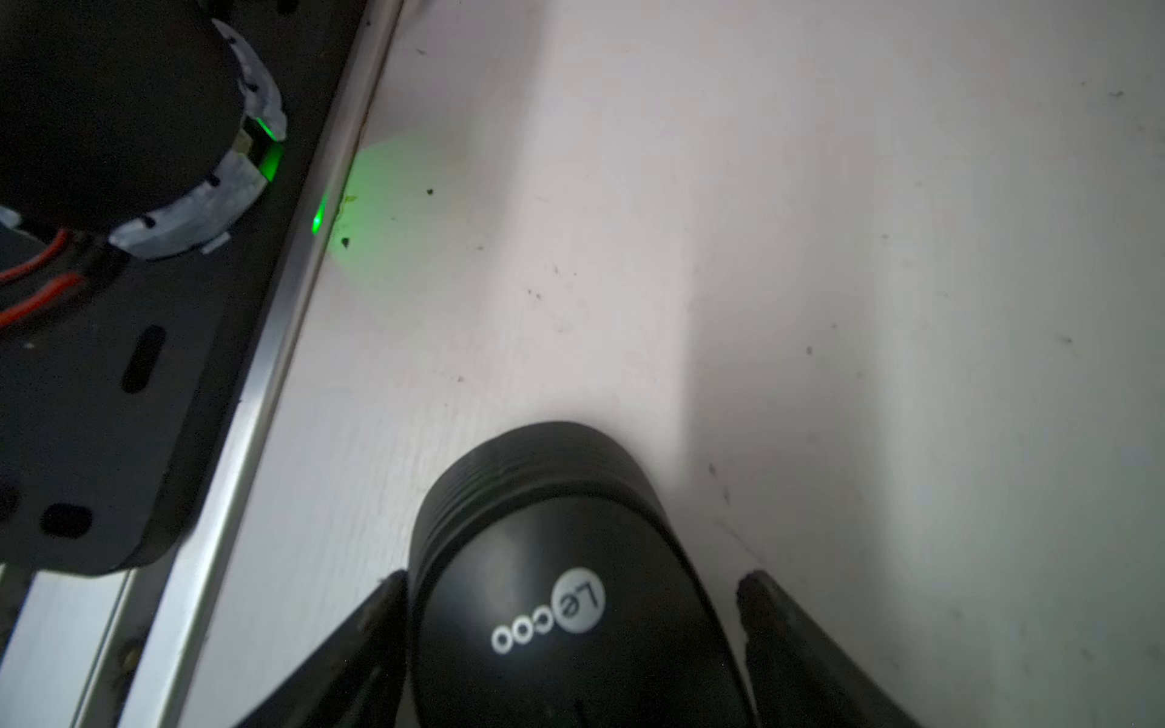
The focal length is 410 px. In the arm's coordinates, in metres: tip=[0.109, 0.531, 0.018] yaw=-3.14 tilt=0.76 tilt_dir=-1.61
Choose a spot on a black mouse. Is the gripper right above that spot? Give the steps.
Black mouse: at (554, 605)
Where the gripper would land: (581, 592)
Gap right in the picture ~ -0.006 m
Gap up in the picture ~ 0.004 m
Picture right, in the arm's axes = (cos(yaw), sin(yaw)) = (cos(-3.14), sin(-3.14)) = (-1.000, -0.002)
Picture up, in the arm's axes = (-sin(yaw), cos(yaw)) = (0.002, -1.000)
Move = gap right * picture right + gap up * picture up = -0.006 * (-1.000, -0.002) + 0.004 * (0.002, -1.000) = (0.006, -0.004) m
Goal = tip + move = (0.109, 0.531) + (0.006, -0.004) = (0.115, 0.527) m
Distance to move = sqrt(0.006**2 + (-0.004)**2) = 0.007 m
Lined up (within 0.02 m)? 0.007 < 0.02, so yes
